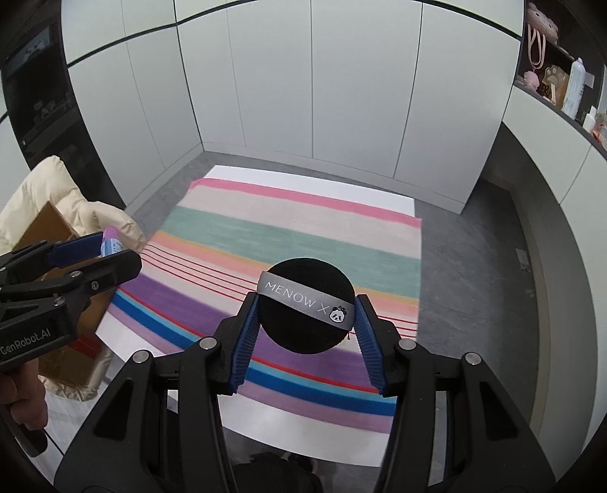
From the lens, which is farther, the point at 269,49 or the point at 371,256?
the point at 269,49

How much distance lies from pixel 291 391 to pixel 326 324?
0.775ft

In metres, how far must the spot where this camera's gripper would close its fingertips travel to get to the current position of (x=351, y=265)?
0.282

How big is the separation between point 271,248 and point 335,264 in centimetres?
11.9

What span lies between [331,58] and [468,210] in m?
1.109

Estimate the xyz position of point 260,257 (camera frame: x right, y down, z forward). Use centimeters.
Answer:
(-7.9, 3.3, 41.4)

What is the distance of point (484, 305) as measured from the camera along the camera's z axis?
0.767 m

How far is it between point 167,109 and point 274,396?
5.207 feet

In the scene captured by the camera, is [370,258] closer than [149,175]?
Yes

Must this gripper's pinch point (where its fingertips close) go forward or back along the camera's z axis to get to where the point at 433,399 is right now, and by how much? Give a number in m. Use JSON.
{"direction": "back", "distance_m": 0.084}

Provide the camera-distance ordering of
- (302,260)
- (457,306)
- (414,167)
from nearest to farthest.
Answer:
(302,260) < (457,306) < (414,167)

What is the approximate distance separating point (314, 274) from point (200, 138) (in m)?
1.773

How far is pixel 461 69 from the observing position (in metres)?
0.591

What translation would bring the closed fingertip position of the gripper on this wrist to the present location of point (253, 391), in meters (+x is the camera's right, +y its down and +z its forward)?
(-0.072, 0.176, 0.139)

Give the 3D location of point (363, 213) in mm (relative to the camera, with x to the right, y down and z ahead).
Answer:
(125, -53, 479)

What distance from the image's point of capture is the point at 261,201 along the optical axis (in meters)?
0.509

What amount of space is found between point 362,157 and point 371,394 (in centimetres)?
112.0

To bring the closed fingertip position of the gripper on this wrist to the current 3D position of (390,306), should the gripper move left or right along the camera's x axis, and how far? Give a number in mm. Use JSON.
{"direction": "right", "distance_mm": 137}

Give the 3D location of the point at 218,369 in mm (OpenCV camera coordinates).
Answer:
(-28, 43, 65)

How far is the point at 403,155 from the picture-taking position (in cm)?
103.6

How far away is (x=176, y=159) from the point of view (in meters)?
1.377

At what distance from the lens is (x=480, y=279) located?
0.849 m

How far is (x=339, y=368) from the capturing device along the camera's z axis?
0.954ft

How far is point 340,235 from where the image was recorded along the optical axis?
0.443 meters

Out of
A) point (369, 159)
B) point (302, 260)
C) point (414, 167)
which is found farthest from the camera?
point (369, 159)

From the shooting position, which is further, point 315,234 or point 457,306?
point 457,306

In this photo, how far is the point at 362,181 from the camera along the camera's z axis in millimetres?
1264
